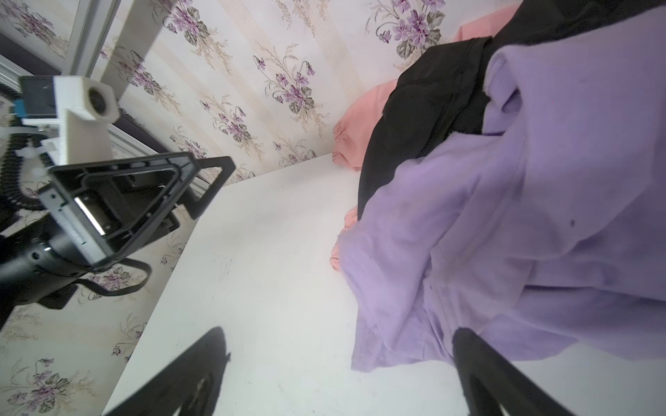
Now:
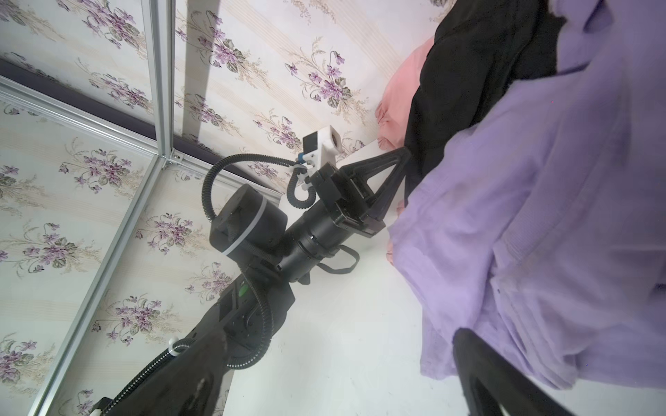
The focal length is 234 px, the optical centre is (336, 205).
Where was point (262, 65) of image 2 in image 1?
[227, 48]
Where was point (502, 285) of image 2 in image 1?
[434, 282]
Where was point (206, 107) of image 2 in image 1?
[142, 69]
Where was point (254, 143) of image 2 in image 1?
[194, 125]
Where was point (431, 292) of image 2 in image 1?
[372, 291]
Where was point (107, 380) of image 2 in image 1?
out of view
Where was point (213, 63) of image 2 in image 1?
[168, 26]
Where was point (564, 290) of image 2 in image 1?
[475, 286]
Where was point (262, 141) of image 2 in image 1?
[204, 126]
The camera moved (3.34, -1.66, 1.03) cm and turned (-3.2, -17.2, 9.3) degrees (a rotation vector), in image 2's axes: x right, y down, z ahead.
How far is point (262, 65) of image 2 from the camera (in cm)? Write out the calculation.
Match in image 1: (227, 48)
Lens distortion: small, but non-square pixels can throw off triangulation
Depth by eye ≈ 44.6 cm
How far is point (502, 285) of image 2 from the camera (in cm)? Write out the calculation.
Match in image 1: (434, 282)
Lens distortion: small
With the camera's turn undone = (434, 282) rotated by (3.2, 17.2, -9.3) degrees = (542, 256)
Shift in x = 542 - 502 = 40 px
Pixels from centre = 542 - 336 = 206 px
Depth = (focal length · move right - pixels from centre · move ahead) / shift = (234 · 3.34 - 206 · 1.03) / 40 = (781.56 - 212.18) / 40 = 569.38 / 40 = 14.2 cm
